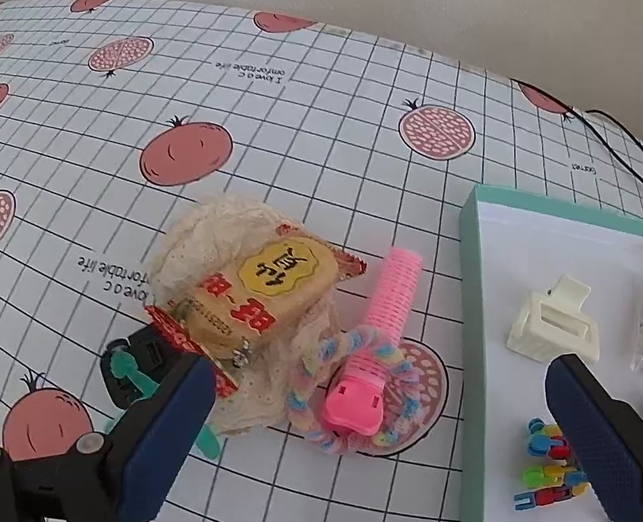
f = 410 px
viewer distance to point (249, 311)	16.5 centimeters
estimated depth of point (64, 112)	29.8 centimeters
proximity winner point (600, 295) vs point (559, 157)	point (600, 295)
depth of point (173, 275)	19.3 centimeters
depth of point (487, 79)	35.5 centimeters
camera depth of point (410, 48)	36.7 centimeters
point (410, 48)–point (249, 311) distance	33.1 centimeters
